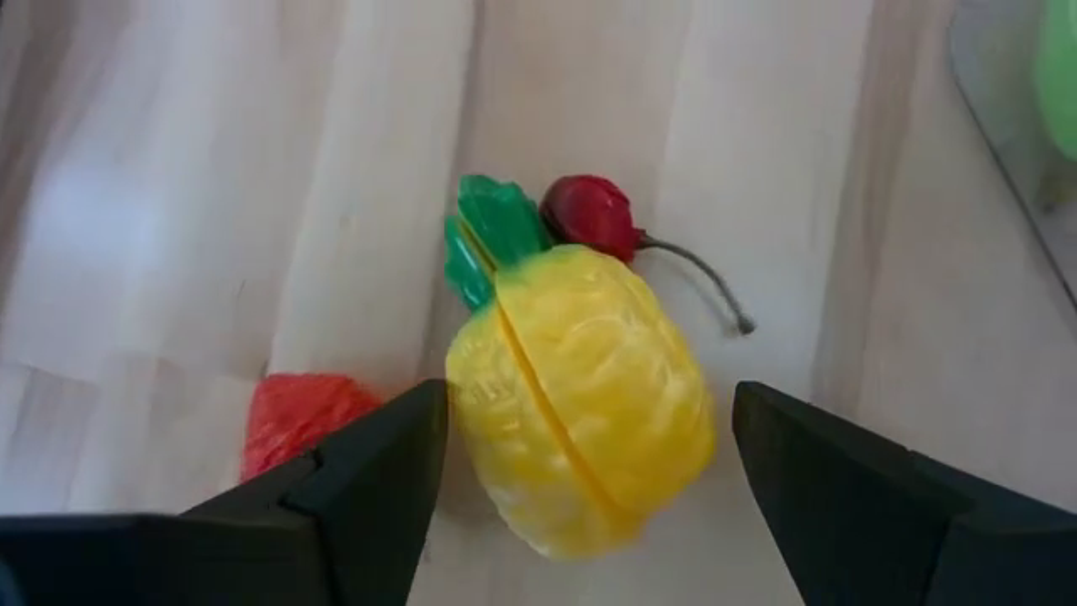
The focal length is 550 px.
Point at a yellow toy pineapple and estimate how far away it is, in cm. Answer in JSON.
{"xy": [581, 398], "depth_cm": 9.1}
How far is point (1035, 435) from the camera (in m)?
0.125
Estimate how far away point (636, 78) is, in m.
0.139
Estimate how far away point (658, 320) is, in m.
0.100
